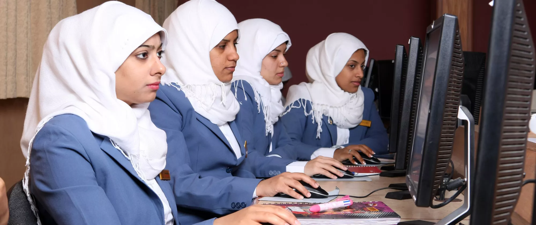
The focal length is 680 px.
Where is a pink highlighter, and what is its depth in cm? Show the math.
Pixel: (332, 204)
Edges: (308, 210), (353, 201)
Span in pixels = sqrt((353 - 308)^2 + (210 - 201)^2) = 46 px
True span: about 9.2 cm
Distance from the camera = focal length * true span / span in pixels = 680 * 9.2 / 46 = 136.0 cm
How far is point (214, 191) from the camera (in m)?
1.546
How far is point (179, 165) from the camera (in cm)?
157.5
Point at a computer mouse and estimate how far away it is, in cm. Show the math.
Pixel: (311, 190)
Edges: (279, 193), (327, 191)
Span in pixels = sqrt((327 - 279)^2 + (193 - 191)^2) = 48 px
True span: about 10.7 cm
Distance from the camera = focal length * true span / span in pixels = 680 * 10.7 / 48 = 151.6 cm
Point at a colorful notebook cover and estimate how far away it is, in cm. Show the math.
Pixel: (345, 212)
Edges: (277, 204), (399, 216)
Span in pixels = sqrt((399 - 277)^2 + (216 - 204)^2) = 123 px
True span: about 24.6 cm
Distance from the camera = focal length * true span / span in pixels = 680 * 24.6 / 123 = 136.0 cm
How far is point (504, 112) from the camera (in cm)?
91.2
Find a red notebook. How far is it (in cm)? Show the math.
Pixel: (363, 169)
Edges: (347, 169), (381, 171)
Span in pixels = sqrt((381 - 347)^2 + (171 - 169)^2) = 34 px
True span: about 9.3 cm
Distance from the camera = focal length * true span / span in pixels = 680 * 9.3 / 34 = 186.0 cm
